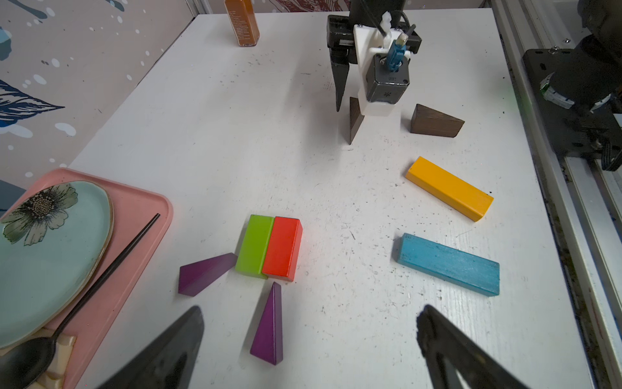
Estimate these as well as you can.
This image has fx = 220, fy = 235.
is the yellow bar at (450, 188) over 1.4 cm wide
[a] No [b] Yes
b
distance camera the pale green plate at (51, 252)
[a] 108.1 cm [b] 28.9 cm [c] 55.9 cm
b
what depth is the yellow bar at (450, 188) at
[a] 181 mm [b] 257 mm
b
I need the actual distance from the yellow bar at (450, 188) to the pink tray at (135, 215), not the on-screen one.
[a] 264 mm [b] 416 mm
b
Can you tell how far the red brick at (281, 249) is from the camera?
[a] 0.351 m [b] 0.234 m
b
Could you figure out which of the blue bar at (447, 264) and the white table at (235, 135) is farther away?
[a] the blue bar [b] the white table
b
